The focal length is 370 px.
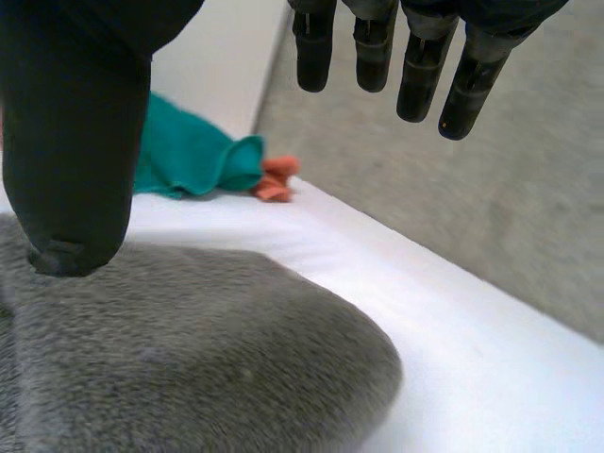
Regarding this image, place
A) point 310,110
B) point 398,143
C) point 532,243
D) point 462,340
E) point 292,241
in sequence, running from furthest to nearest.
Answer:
1. point 310,110
2. point 398,143
3. point 532,243
4. point 292,241
5. point 462,340

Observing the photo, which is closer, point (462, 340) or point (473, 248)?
point (462, 340)

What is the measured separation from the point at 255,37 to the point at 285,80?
0.376 feet

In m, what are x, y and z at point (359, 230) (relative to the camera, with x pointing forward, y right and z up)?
(0.624, 0.101, -0.012)

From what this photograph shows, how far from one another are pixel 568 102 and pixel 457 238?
0.837 ft

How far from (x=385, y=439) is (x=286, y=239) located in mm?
278

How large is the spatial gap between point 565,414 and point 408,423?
0.18 metres

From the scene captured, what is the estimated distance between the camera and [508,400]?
312mm

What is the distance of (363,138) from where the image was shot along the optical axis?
2.449 feet

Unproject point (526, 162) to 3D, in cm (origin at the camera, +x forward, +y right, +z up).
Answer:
(56.6, 34.9, 9.3)

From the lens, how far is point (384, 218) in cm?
72.7

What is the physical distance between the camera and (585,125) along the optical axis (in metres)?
0.52

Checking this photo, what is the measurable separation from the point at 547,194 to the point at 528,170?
46mm

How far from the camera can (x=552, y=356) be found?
16.70 inches

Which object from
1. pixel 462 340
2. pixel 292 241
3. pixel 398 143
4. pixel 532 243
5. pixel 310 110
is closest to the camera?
pixel 462 340

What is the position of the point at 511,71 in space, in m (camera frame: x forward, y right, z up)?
(0.572, 0.329, 0.236)

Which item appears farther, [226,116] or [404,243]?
[226,116]

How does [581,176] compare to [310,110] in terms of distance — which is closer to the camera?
[581,176]

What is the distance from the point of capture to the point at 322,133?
0.81 meters

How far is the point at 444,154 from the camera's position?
0.65 m

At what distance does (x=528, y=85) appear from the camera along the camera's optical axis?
21.97 inches

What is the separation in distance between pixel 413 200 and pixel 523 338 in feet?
1.01

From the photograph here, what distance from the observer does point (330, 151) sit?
2.627 feet
